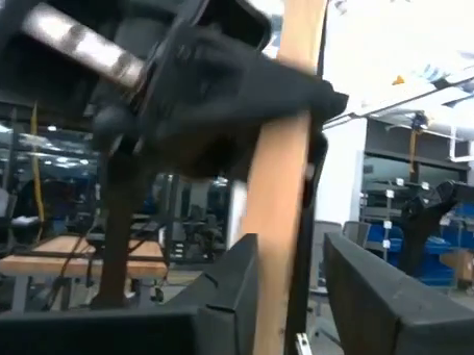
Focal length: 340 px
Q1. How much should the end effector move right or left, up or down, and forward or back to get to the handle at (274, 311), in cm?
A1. Approximately 0.7 cm to the left, 1.9 cm down and 0.7 cm back.

